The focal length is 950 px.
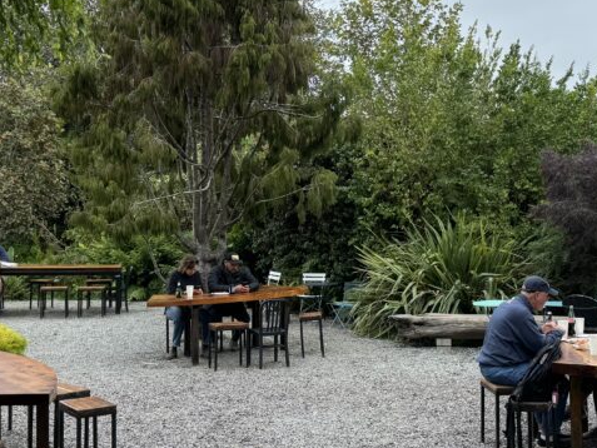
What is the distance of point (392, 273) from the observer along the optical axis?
1378 cm

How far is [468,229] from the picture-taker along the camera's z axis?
44.1 feet

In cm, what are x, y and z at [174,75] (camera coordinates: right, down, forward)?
(-157, -189, 1231)

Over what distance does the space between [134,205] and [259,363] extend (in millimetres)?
3194

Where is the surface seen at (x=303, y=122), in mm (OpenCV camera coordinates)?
(80, -1407, 13161)

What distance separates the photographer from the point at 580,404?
20.7 ft

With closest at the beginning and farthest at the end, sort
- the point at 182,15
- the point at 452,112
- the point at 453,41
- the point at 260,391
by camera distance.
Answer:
the point at 260,391, the point at 182,15, the point at 452,112, the point at 453,41

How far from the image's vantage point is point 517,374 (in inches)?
259

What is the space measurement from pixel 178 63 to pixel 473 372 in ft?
17.6

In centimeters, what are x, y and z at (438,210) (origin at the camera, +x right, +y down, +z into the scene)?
(219, -21, 1465)

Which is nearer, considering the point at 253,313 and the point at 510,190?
the point at 253,313

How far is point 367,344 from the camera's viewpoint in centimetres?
1260

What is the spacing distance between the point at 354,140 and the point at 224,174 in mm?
2120

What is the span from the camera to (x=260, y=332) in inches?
431

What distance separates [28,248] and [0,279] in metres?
6.36

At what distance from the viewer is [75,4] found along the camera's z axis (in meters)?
4.55

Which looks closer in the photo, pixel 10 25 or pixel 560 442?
pixel 10 25

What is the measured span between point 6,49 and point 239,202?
8996 mm

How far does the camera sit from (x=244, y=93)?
486 inches

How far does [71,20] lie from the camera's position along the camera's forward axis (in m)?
4.63

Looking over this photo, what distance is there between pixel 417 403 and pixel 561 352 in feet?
8.30

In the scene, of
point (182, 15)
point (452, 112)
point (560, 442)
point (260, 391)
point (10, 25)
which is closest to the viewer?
point (10, 25)

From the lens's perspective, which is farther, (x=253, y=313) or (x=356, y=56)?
(x=356, y=56)
